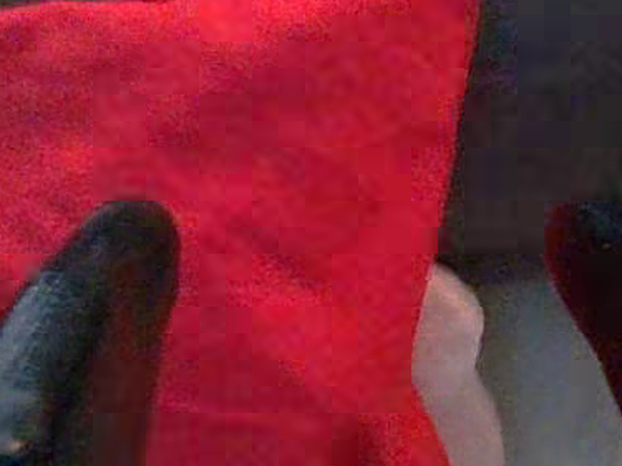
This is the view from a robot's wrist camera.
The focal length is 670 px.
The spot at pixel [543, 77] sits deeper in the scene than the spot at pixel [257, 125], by 54 mm.
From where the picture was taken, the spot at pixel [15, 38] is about 166 mm away.
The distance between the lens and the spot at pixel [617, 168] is 250 mm.
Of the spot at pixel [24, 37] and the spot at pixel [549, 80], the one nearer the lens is the spot at pixel [24, 37].
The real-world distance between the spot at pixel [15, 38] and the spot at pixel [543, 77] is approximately 165 mm.
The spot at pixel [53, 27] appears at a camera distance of 167 mm.
